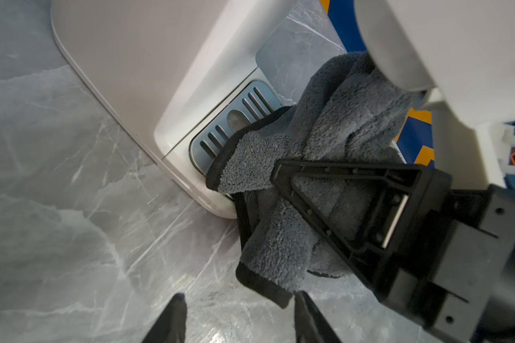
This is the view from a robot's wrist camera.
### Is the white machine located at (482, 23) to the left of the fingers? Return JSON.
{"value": false}

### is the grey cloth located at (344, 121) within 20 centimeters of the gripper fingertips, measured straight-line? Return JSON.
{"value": true}

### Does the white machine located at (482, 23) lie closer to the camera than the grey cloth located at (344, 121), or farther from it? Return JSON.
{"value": "closer"}

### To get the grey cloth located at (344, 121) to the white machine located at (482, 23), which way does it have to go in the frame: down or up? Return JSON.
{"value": "up"}

